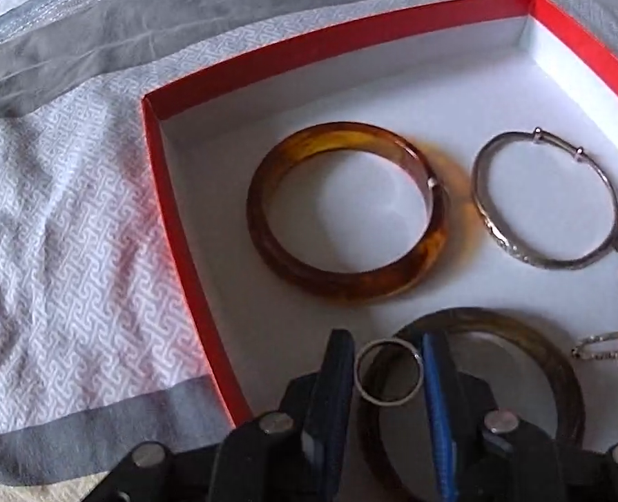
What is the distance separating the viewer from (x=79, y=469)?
0.12m

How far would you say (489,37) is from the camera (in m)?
0.19

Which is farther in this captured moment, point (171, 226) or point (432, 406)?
point (171, 226)

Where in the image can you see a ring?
(389, 375)

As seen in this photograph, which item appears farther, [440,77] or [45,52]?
[45,52]

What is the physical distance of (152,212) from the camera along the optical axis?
171mm

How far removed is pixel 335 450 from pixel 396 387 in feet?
0.18

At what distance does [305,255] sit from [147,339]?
0.220 feet

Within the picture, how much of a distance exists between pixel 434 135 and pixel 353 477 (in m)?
0.14

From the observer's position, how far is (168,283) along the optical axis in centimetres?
15.5

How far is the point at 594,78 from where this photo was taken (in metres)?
0.16

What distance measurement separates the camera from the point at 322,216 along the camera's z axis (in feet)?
0.53

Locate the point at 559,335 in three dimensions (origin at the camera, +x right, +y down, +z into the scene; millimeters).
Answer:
(89, 32, 131)

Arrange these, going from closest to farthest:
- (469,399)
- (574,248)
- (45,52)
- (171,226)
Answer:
1. (469,399)
2. (171,226)
3. (574,248)
4. (45,52)

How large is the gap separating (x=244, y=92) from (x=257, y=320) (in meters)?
0.10

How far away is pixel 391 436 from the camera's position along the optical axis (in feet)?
0.40

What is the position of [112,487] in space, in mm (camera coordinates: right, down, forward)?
(-38, 43, 64)

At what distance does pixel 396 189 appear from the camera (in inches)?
6.46
